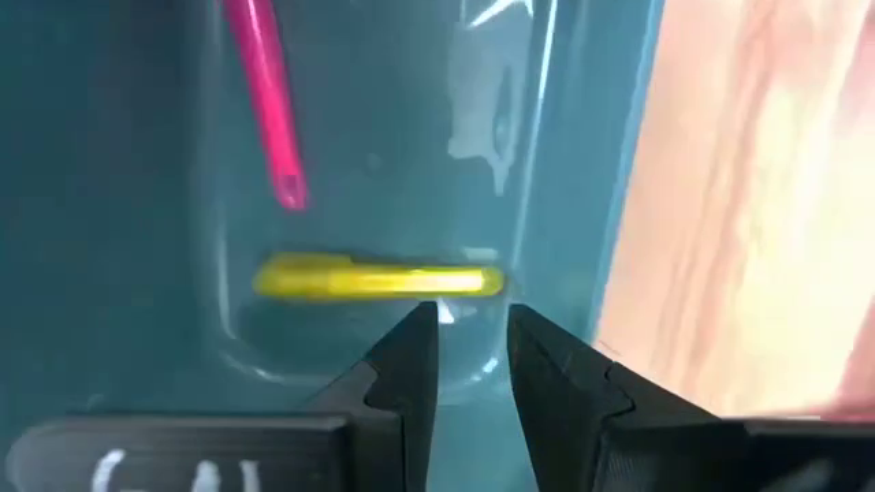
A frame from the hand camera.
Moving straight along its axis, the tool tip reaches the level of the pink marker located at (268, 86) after 5.3 centimeters.
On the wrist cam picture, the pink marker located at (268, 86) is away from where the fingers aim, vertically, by 5.6 centimeters up.
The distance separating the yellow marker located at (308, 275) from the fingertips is 7.6 centimeters.
